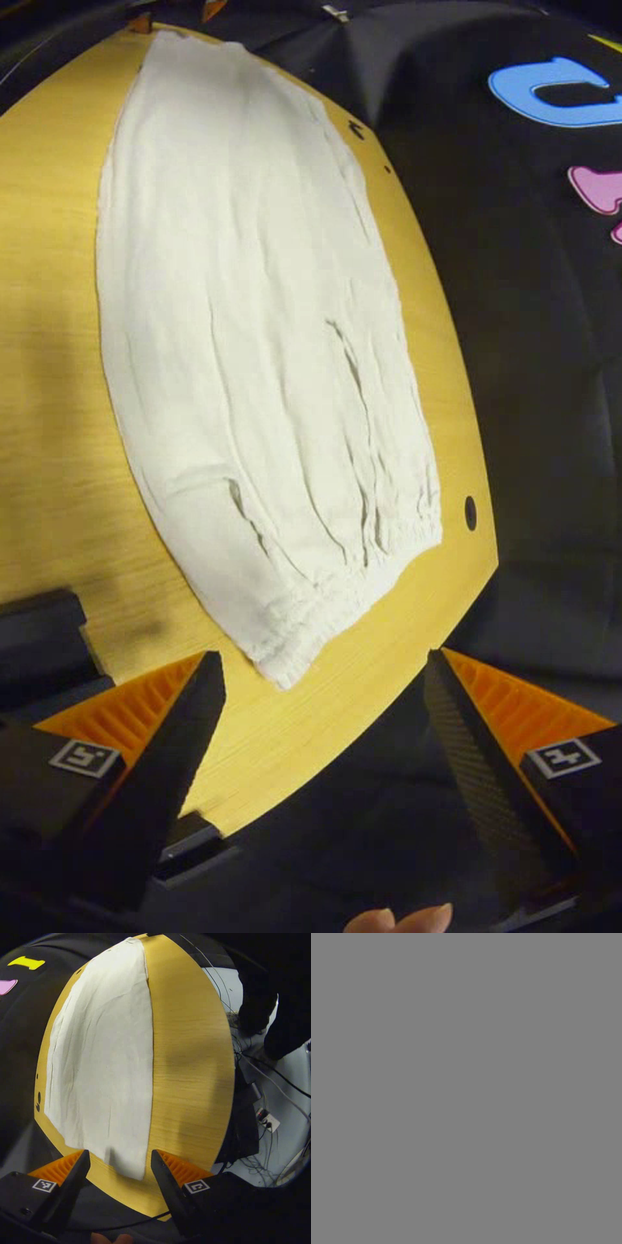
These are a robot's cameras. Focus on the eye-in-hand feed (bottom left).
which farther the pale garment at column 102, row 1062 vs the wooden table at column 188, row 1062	pale garment
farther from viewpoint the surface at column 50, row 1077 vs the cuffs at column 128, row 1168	surface at column 50, row 1077
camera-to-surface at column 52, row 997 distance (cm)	43.6
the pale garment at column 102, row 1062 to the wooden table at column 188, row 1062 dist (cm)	12.3
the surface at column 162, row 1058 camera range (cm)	14.0
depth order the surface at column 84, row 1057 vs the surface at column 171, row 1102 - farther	surface at column 84, row 1057
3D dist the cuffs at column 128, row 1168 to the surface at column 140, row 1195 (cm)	5.8
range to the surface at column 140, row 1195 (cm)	14.1
